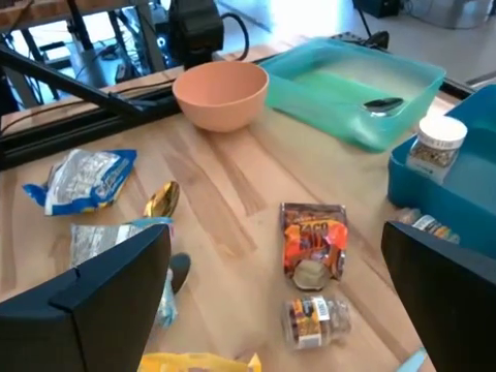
Sweeping your eyes across this photo in one direction, from which side, right or left, should you start so that the orange snack packet at (314, 228) is seen before the small jar at (443, 130)?
Answer: left
To stop the small jar at (443, 130) from being pushed sideways into the orange snack packet at (314, 228), which side of the small jar at (443, 130) should a stopper go on, right or left, as the camera sees it?
Answer: left
If someone viewed this photo upside down, would the small jar at (443, 130) look lower than the orange snack packet at (314, 228) to them?
Answer: yes
